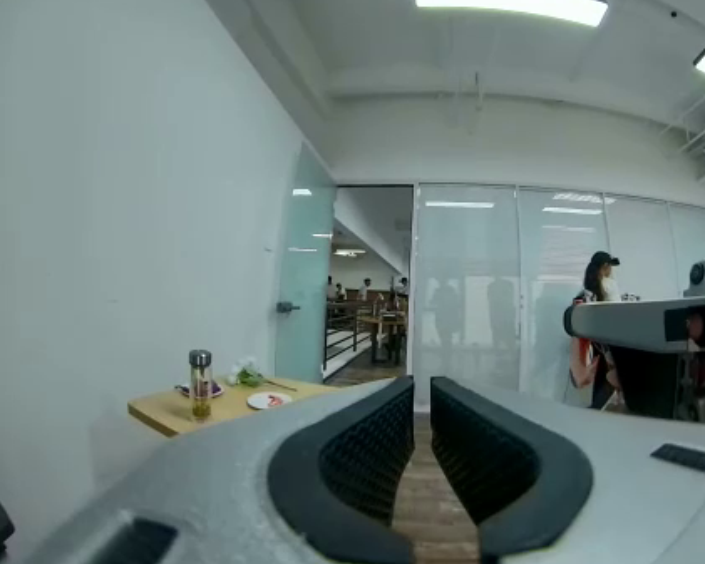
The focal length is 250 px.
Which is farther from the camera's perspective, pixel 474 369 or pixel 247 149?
pixel 474 369

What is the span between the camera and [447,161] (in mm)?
2349

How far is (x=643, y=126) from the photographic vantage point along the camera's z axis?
1499mm

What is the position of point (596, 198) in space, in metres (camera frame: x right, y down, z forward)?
(2.603, -0.890, 1.815)

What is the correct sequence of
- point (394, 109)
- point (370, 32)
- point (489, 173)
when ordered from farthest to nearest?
point (394, 109), point (489, 173), point (370, 32)

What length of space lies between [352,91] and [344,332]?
12.526 ft

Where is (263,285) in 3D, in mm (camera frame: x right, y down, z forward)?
(-632, 28, 1842)

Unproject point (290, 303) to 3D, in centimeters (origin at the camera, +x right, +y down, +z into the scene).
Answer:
(-47.3, 16.6, 198.4)

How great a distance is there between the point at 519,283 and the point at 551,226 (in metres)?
0.714

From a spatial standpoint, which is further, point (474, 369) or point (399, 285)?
point (399, 285)

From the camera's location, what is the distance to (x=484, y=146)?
87.70 inches

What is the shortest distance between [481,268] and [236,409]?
2.214m

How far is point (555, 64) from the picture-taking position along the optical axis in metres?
1.423

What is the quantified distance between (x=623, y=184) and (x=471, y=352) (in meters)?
2.673

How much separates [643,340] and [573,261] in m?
2.752

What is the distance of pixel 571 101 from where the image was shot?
64.06 inches

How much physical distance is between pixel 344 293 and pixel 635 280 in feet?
13.572

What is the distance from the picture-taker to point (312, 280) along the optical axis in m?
2.391

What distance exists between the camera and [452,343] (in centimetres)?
228.1

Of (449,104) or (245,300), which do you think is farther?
(449,104)

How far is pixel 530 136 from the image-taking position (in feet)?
6.759

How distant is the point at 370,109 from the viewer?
103.83 inches

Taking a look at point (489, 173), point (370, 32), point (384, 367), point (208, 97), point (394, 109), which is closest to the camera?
point (208, 97)
